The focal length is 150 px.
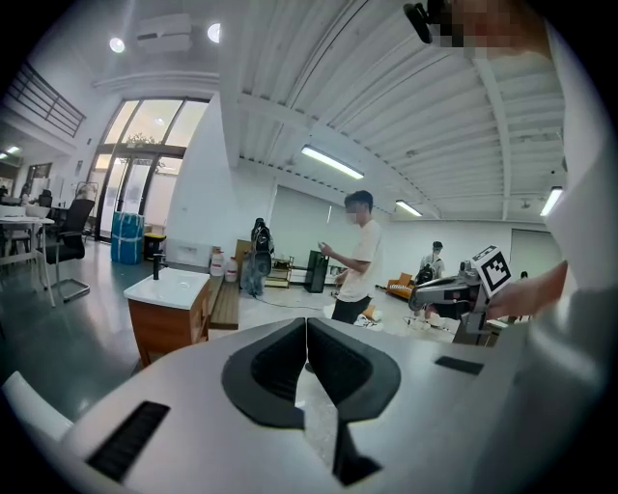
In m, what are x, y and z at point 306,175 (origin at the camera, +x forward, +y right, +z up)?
(3.570, 0.009, 1.918)

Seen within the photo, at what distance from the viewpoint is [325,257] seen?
11.799 ft

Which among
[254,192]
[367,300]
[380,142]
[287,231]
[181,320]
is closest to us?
[181,320]

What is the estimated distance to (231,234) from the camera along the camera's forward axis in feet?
10.431

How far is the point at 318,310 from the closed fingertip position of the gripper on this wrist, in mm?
2772

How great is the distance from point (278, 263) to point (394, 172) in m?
3.387

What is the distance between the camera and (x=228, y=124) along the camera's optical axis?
158.2 centimetres

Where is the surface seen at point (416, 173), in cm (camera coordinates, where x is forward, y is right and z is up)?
(224.4, 213.9, 146.1)

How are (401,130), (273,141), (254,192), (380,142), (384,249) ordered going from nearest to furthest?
(401,130), (380,142), (273,141), (254,192), (384,249)

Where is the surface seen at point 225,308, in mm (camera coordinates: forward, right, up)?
(1809, -1130, -843)

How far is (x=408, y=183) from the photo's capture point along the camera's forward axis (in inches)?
103.24

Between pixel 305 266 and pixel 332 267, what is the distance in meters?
0.876

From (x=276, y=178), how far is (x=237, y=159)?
3.563ft

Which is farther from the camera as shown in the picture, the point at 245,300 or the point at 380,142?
the point at 245,300

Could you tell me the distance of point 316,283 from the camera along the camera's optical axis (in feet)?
11.674

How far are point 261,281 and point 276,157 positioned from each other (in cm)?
268.4

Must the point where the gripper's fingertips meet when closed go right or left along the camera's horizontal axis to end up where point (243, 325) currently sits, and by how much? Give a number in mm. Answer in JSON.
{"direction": "left", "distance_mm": 820}

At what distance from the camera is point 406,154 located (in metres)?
1.882

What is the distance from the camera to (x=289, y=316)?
2.185m

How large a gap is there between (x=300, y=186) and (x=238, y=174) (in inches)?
64.12

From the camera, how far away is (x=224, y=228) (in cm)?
309.9

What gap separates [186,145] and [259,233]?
3.325 meters

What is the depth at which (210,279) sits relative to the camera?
2426 mm

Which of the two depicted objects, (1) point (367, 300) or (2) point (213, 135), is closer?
(1) point (367, 300)

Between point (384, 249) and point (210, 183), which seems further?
point (384, 249)

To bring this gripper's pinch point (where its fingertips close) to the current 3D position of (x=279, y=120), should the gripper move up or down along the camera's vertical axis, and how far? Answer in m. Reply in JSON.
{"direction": "up", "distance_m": 1.715}

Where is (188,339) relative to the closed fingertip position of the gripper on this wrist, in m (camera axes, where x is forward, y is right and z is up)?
(0.499, -0.670, -0.461)
